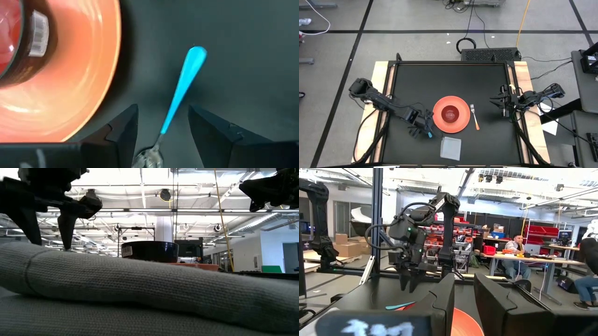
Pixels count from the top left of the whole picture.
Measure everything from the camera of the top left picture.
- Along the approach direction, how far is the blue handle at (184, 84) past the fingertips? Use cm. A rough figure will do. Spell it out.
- Six centimetres
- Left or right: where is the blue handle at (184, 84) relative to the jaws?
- Right
